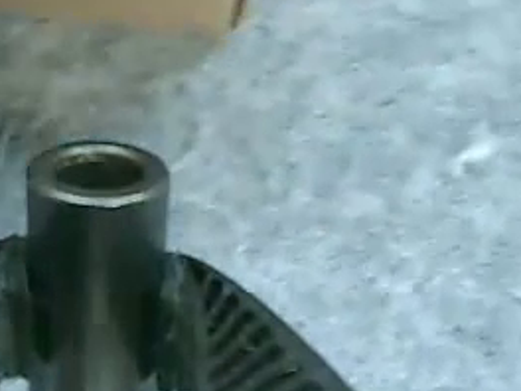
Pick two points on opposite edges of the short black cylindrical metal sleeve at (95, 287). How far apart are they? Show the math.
Actual size: about 1.7 cm
Edges: (29, 285), (161, 289)
Size in pixels = sqrt((161 - 29)^2 + (289 - 285)^2) = 132 px
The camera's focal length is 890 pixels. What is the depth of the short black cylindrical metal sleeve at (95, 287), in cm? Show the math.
Depth = focal length * actual size / size in pixels = 890 * 1.7 / 132 = 11.5 cm
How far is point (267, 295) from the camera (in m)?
0.18
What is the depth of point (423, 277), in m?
0.18
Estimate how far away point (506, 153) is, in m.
0.19
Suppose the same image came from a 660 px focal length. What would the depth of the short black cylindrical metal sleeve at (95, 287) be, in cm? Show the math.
Depth = focal length * actual size / size in pixels = 660 * 1.7 / 132 = 8.5 cm
